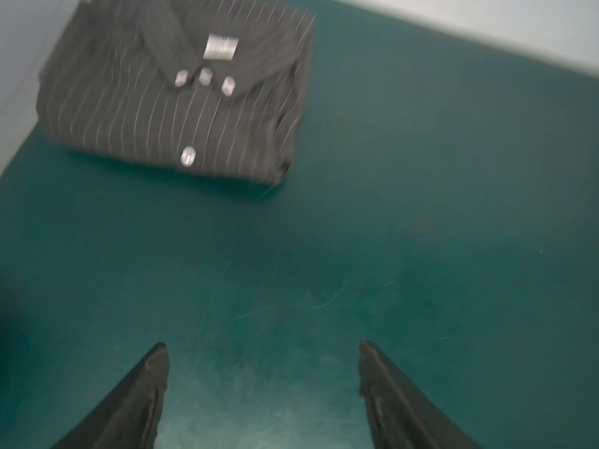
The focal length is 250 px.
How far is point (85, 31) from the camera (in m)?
0.240
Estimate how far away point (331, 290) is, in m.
0.221
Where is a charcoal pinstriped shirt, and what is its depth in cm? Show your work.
Position in the image: (138, 101)
Edge pixels: (47, 60), (304, 98)
Size in the image = √((304 - 47)² + (98 - 60)²) = 260 px
Physical size ≈ 24.6 cm
Distance from the camera = focal length × physical size / size in the image = 250 × 24.6 / 260 = 23.7 cm
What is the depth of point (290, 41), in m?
0.260
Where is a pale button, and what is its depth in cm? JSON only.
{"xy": [188, 156], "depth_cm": 22.4}
